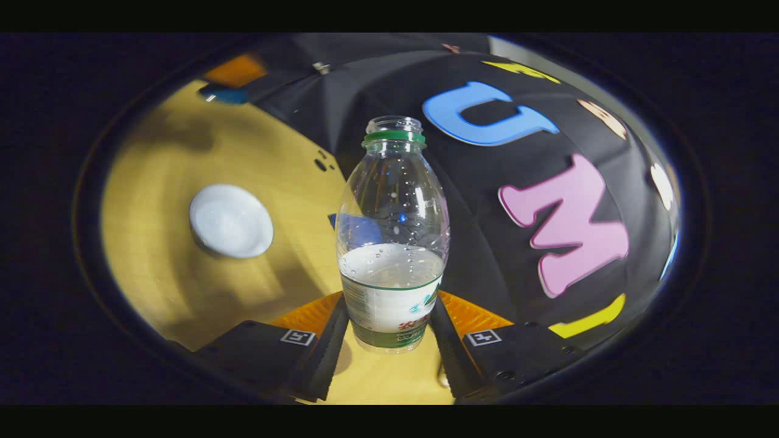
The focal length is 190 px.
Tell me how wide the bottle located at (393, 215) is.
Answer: 2.4 inches
